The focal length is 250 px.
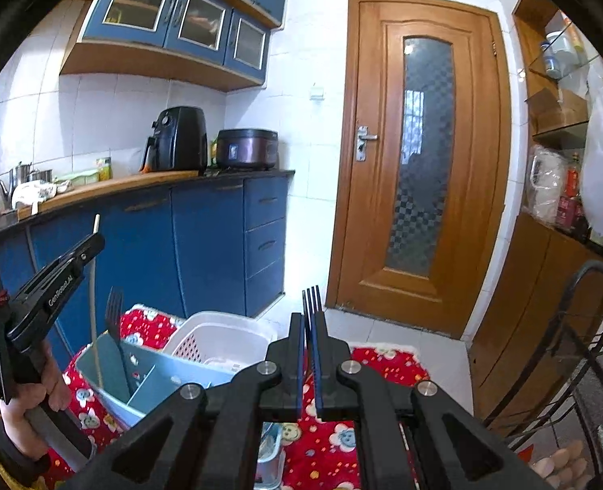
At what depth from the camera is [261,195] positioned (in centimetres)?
115.4

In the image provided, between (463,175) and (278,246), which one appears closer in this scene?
(463,175)

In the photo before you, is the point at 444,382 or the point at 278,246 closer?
the point at 444,382

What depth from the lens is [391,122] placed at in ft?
3.454

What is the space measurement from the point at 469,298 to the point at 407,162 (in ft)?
2.588

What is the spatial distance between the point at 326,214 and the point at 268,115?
0.682 meters

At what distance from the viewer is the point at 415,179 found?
108.9cm

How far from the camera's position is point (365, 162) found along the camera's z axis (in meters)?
1.165

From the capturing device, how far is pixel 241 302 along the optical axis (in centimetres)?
117.5

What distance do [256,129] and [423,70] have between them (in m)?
0.890

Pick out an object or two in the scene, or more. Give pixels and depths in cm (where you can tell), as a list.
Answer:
- dark fork (117, 331): 17.7 cm
- wooden door (421, 157): 104.6 cm
- light-blue divided utensil holder (151, 373): 17.7 cm
- white slotted basket (224, 335): 32.7 cm
- red flowered tablecloth (377, 363)
- wire rack (578, 380)

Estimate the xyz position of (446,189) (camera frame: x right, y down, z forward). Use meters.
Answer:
(0.701, -0.279, 1.033)

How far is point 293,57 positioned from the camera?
3.712 ft

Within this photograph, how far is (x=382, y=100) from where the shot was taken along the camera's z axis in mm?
1031

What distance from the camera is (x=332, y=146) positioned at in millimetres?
1213

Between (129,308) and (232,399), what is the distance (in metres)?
0.746

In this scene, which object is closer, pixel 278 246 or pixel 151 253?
pixel 151 253

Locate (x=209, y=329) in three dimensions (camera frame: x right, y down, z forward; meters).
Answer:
(-0.132, 0.121, 0.323)
